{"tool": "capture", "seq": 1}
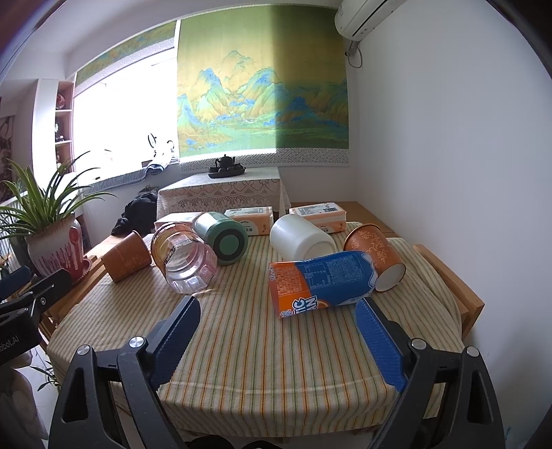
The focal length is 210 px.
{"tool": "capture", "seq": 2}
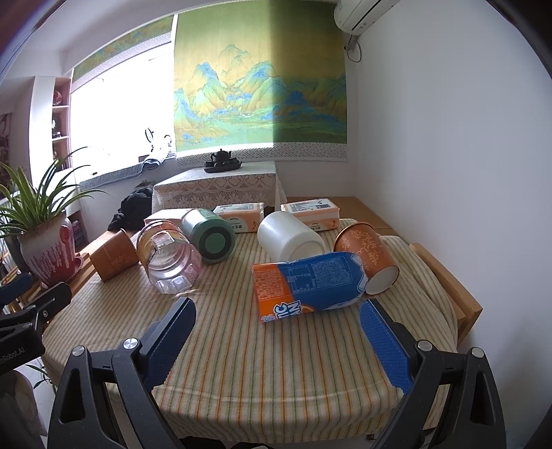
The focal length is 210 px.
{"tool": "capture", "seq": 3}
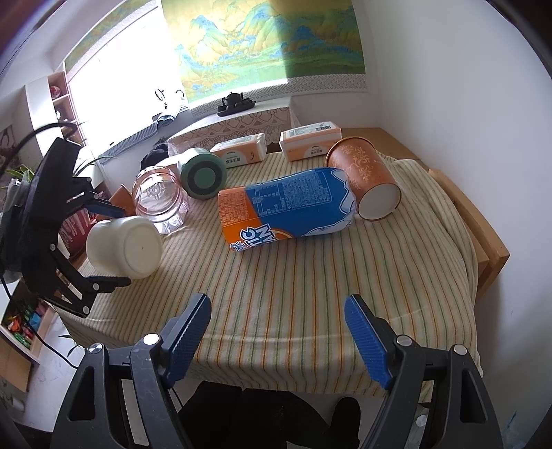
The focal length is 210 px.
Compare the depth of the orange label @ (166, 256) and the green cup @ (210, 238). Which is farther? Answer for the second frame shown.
green cup

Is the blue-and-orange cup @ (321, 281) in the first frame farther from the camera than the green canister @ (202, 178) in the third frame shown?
No

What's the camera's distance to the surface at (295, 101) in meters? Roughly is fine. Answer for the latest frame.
1.45

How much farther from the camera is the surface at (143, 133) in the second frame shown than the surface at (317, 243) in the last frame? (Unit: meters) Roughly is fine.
1.79

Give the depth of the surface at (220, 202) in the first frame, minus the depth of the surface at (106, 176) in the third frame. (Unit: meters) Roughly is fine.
-0.85

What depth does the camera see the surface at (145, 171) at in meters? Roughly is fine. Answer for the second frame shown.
1.67

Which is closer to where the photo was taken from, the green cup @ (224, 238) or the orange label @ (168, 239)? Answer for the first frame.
orange label

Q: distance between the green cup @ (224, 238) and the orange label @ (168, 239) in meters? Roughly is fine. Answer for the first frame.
0.09

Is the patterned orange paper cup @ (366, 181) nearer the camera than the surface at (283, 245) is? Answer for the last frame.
Yes

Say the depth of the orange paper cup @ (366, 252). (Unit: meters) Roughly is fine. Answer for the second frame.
0.25

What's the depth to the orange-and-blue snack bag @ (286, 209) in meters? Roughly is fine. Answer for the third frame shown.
0.19

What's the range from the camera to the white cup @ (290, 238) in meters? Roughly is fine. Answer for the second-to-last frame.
0.28

